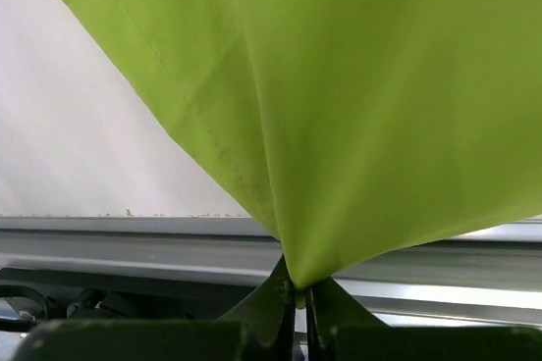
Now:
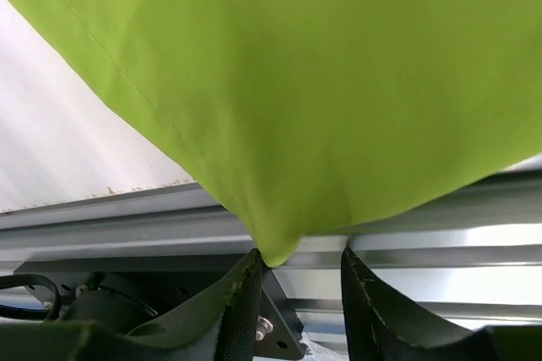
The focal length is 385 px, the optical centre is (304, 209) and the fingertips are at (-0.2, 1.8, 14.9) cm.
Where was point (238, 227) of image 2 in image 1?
[256, 261]
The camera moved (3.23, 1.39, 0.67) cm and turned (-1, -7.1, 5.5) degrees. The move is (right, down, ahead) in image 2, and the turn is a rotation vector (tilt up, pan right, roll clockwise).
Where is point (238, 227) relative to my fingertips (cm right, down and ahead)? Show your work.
In image 1: (256, 261)
Lens distortion: small
With the camera's turn undone = (256, 261) rotated by (1, 7.1, -5.5) degrees = (309, 256)
Disparity in x = 309 − 238 = 71 px
Pixels from centre = 309 − 304 = 5 px
Depth = (focal length × move right − pixels from centre × move ahead) / disparity = (385 × 3.23 − 5 × 0.67) / 71 = (1243.55 − 3.35) / 71 = 1240.2 / 71 = 17.5 cm
Right of the camera = (x − centre x) × depth / focal length = (238 − 304) × 17.5 / 385 = -3.0 cm
Down from the camera = (y − centre y) × depth / focal length = (227 − 209) × 17.5 / 385 = 0.8 cm
From the fingertips = (right, down, depth) − fingertips = (-3.0, 0.8, 17.5) − (-0.2, 1.8, 14.9) = (-2.8, -1.0, 2.6) cm
Between the fingers? no
